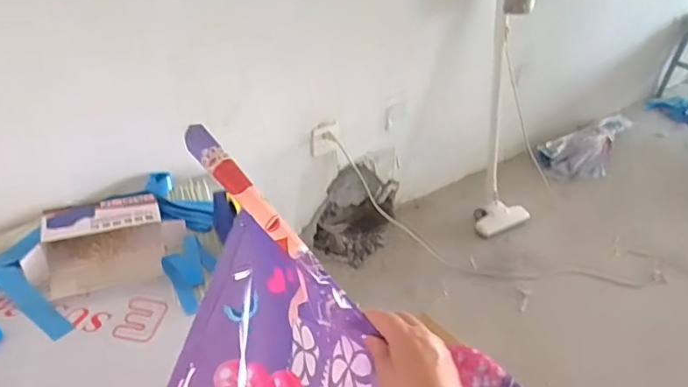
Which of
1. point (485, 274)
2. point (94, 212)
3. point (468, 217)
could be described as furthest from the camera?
point (468, 217)

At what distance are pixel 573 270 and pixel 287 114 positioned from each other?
1.14m

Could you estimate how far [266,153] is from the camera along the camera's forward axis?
144.8 centimetres

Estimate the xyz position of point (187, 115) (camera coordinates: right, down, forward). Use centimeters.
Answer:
(-41.3, -20.7, 138.0)

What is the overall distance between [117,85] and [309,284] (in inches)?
40.80

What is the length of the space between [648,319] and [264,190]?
4.222 feet

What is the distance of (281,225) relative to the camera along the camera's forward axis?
0.57 metres

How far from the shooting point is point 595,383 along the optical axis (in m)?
1.82

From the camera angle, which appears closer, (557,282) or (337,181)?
(337,181)

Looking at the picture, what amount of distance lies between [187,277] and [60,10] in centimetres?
80.1

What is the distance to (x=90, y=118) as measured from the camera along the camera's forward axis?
1.32 m

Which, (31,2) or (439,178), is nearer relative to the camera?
(31,2)

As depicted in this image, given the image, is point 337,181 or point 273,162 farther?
point 337,181

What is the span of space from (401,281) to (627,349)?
2.648 feet

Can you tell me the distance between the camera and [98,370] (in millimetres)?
818

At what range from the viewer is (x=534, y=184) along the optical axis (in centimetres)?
185.1

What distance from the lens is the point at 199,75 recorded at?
55.52 inches

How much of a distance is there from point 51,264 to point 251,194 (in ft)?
1.98

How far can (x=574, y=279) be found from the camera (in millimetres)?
1840

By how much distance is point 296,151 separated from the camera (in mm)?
1480

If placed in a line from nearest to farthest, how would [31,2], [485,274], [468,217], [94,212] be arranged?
[94,212] → [31,2] → [485,274] → [468,217]

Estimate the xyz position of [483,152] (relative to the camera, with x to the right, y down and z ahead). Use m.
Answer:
(0.480, -0.140, 1.815)

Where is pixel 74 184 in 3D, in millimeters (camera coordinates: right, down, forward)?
(-677, -23, 1314)
